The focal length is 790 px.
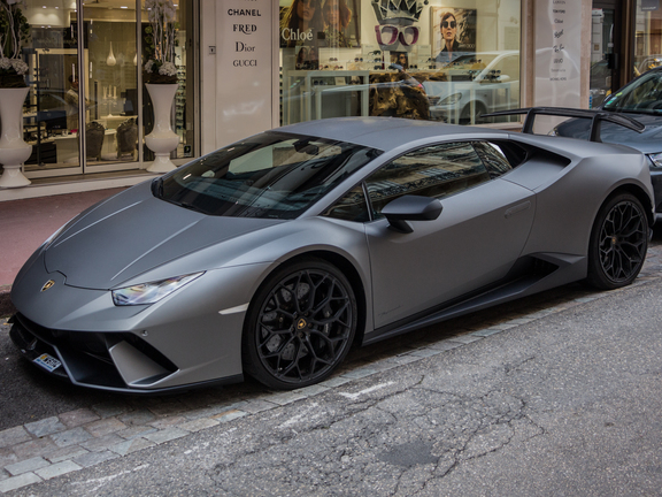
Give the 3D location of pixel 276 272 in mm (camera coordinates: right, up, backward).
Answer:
(-268, -116, -3902)

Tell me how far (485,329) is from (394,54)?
856cm

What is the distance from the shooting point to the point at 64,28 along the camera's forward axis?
32.6ft

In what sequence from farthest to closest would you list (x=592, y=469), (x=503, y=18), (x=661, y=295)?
(x=503, y=18), (x=661, y=295), (x=592, y=469)

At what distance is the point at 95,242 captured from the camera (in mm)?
4234

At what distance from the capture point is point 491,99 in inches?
572

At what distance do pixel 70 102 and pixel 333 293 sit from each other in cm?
718

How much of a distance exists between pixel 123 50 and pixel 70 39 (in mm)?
711

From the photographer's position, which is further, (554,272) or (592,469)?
(554,272)

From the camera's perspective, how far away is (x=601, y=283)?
5715 millimetres

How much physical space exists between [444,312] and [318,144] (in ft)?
4.12

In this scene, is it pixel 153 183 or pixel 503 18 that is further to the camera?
pixel 503 18

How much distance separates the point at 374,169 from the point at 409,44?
360 inches

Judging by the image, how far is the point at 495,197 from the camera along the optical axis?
4.89 m

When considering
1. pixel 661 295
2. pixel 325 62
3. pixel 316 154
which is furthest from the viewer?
pixel 325 62

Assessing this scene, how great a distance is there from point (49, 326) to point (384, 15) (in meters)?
10.2

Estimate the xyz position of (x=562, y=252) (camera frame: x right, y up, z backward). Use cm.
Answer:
(155, -3, -531)

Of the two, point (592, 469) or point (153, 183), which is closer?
point (592, 469)

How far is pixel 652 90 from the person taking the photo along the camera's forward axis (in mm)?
9143

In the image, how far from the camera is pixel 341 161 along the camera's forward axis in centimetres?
454

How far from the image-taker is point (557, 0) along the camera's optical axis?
49.7 feet

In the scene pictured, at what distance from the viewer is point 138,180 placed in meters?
10.3

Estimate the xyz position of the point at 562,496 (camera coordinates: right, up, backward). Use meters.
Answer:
(0.90, -0.96, -3.06)
